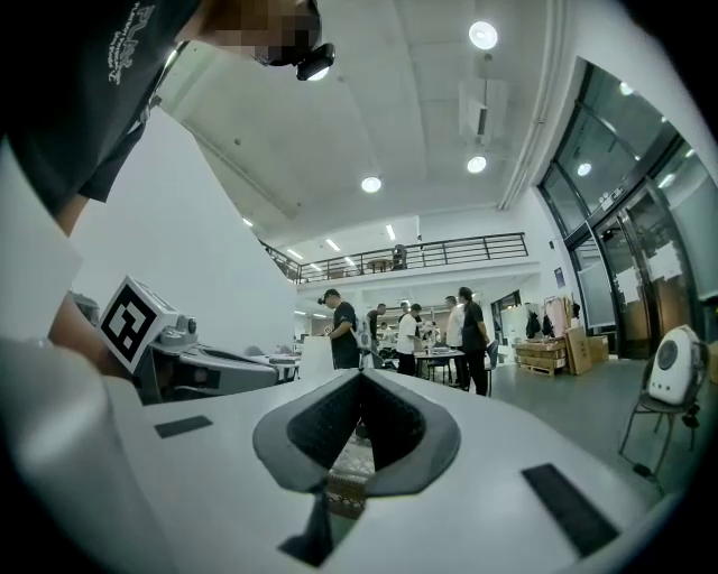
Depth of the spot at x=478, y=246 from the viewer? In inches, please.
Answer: 170.5 in
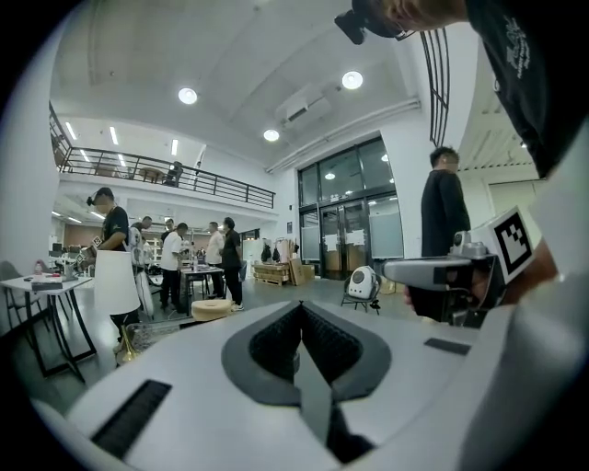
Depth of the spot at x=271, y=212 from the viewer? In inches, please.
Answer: 223.8 in
